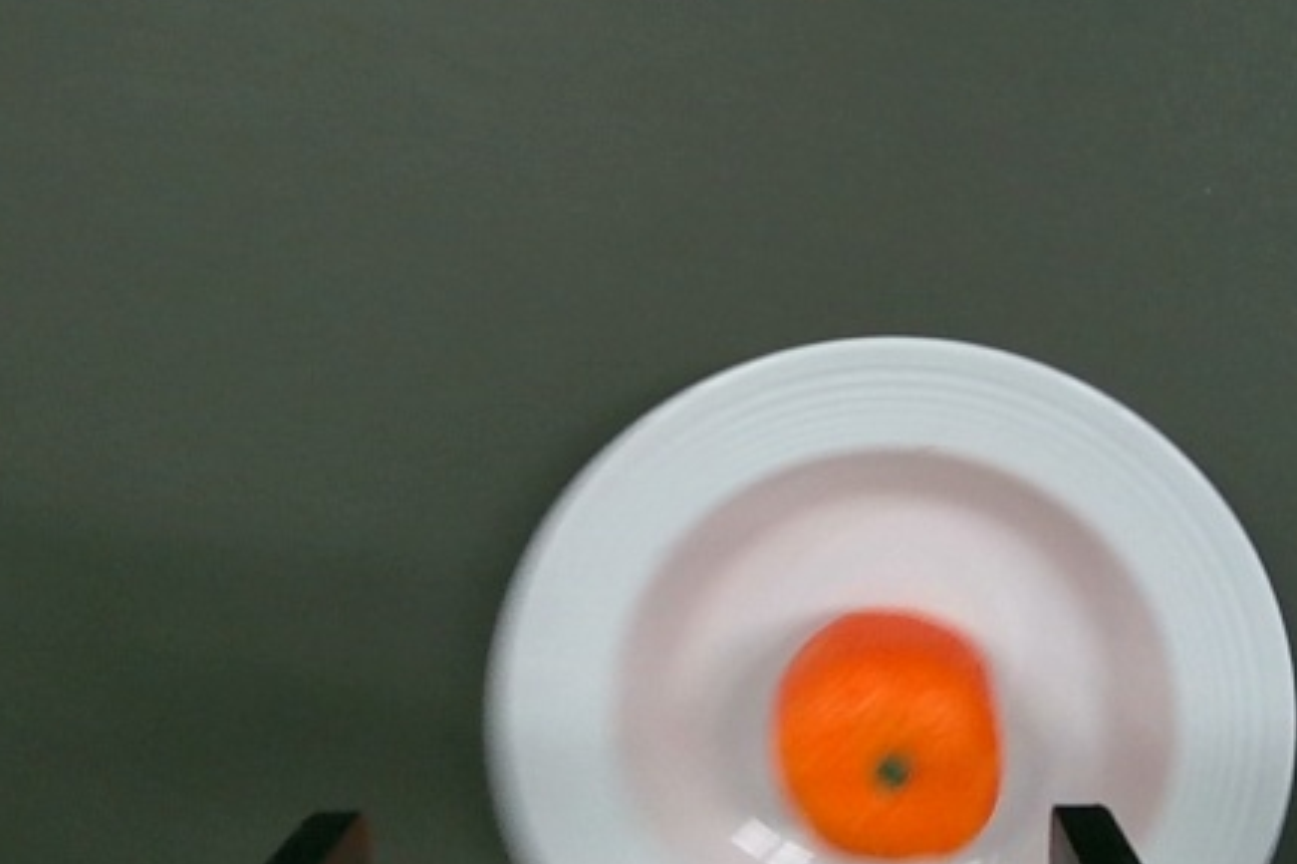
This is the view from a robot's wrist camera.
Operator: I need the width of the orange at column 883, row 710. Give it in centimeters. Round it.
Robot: 6 centimeters
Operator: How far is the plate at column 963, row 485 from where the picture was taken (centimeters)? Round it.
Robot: 32 centimeters
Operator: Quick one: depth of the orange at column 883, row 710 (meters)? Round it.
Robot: 0.29 meters
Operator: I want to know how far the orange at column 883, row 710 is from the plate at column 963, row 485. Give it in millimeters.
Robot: 68 millimeters
